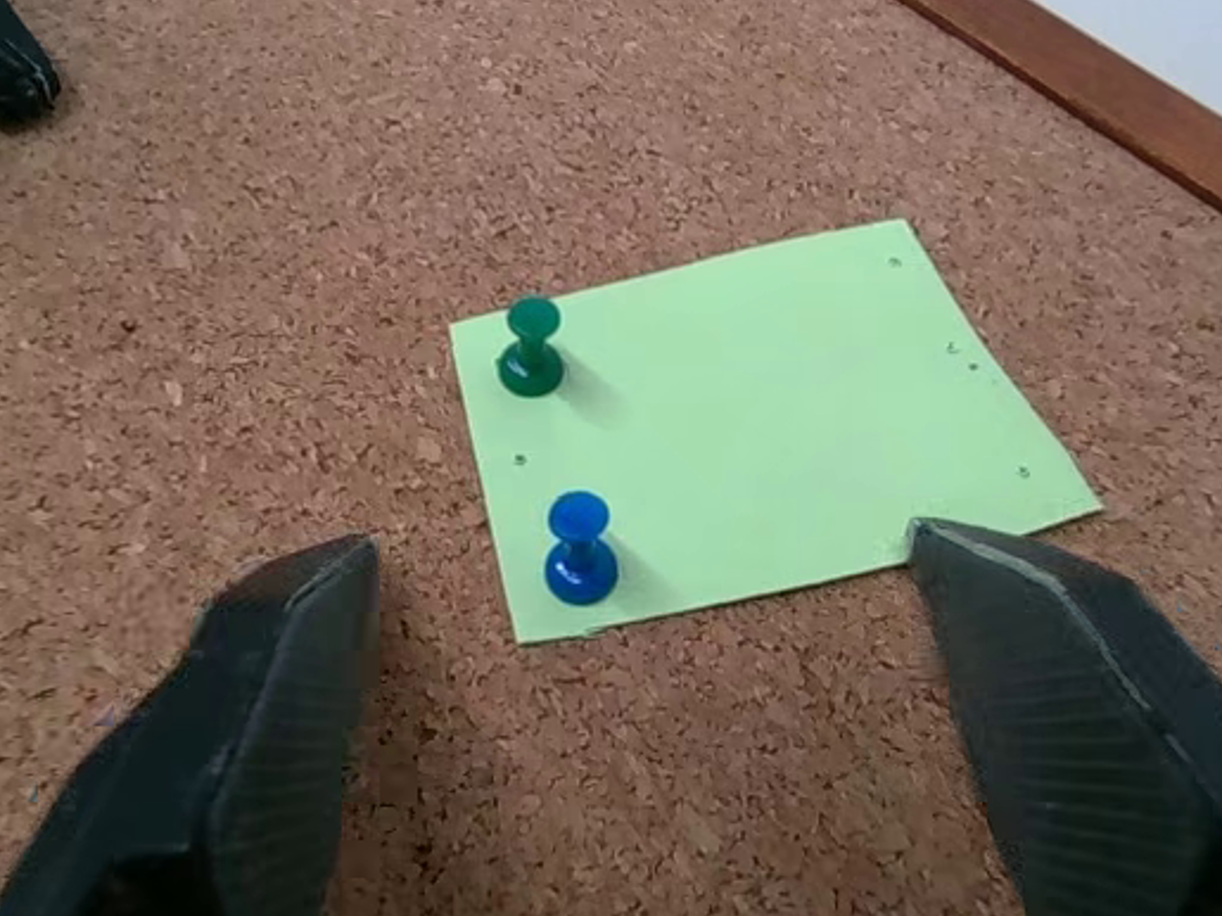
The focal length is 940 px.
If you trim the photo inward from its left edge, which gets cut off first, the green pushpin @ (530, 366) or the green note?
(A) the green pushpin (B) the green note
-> A
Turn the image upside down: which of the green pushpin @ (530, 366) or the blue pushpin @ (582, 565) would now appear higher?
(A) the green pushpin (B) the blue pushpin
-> B
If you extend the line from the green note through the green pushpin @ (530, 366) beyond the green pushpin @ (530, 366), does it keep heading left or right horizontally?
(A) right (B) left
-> B
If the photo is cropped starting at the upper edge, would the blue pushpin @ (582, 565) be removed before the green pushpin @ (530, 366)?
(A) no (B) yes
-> A
